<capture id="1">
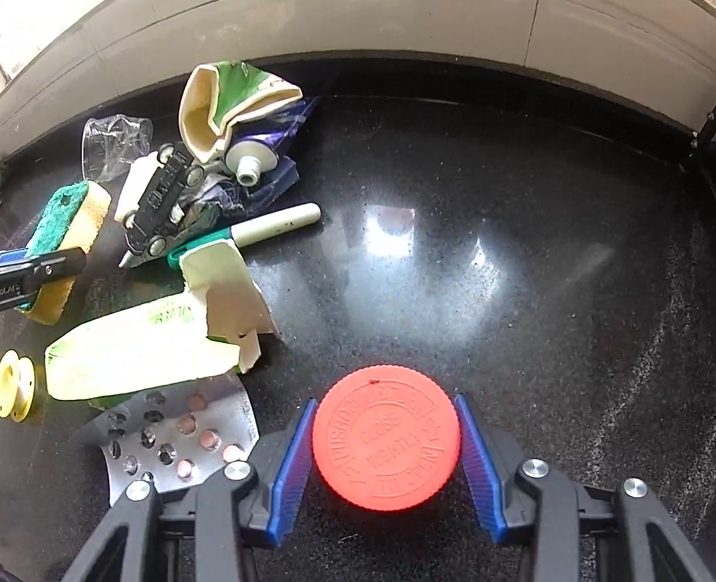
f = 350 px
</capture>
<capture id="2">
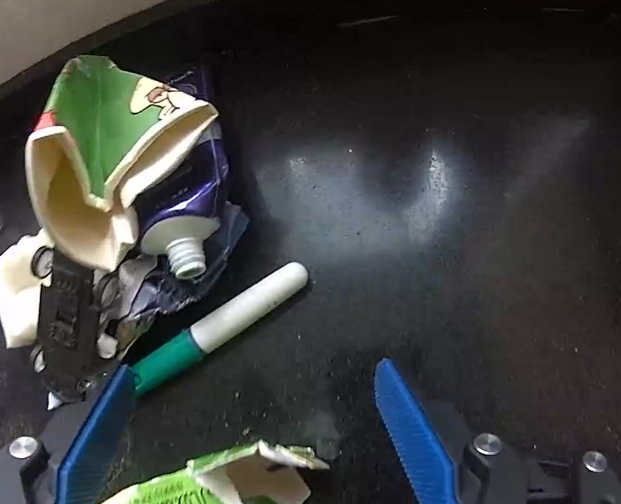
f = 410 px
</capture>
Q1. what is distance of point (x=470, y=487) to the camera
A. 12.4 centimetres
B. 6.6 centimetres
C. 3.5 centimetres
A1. B.

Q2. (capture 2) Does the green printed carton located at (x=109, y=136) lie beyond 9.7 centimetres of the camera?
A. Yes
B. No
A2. A.

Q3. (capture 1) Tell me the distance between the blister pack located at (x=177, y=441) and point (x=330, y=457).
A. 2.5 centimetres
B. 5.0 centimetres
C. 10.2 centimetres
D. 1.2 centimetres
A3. C.

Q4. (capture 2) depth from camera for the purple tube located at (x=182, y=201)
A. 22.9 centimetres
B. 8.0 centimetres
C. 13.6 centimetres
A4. C.

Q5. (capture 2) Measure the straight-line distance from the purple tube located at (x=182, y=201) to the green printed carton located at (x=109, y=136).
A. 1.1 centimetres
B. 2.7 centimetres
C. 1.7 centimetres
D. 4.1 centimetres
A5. D.

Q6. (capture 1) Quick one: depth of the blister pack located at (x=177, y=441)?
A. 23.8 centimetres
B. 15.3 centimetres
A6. B.

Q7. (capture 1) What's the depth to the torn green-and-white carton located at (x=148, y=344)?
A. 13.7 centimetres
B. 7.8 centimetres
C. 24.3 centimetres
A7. A.

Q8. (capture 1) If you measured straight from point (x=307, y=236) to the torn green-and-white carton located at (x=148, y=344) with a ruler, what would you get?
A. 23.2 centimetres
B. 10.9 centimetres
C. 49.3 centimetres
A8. B.

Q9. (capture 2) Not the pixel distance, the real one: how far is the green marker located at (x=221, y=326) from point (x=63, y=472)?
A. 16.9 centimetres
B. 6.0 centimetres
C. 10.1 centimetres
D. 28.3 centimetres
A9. C.

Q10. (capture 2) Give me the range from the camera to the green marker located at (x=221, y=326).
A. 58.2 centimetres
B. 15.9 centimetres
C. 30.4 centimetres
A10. B.

